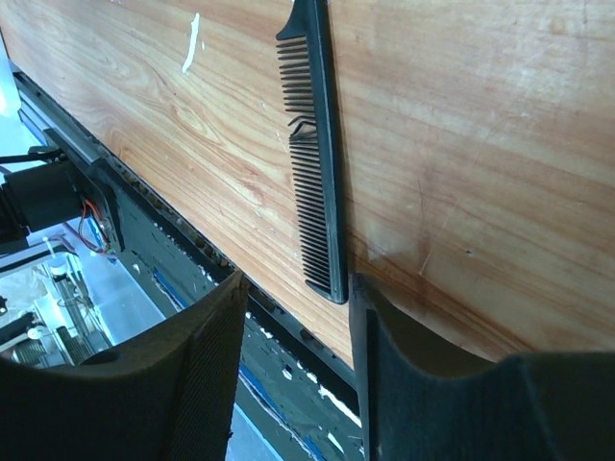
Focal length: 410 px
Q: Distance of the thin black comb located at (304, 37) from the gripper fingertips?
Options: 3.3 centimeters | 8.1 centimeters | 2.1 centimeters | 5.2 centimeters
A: 8.1 centimeters
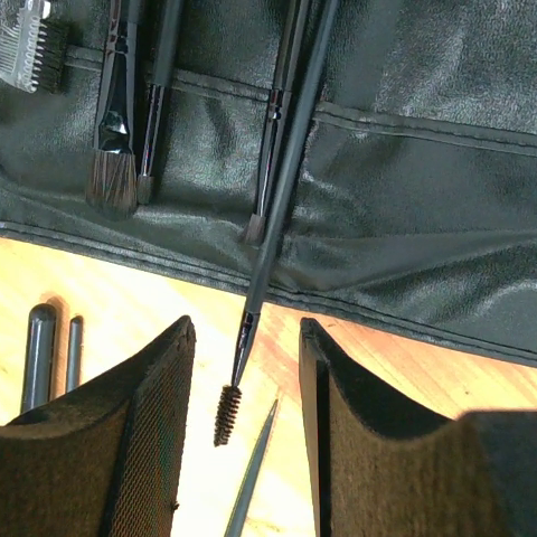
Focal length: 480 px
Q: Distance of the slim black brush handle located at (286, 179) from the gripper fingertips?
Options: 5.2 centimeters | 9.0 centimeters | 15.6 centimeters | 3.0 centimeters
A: 5.2 centimeters
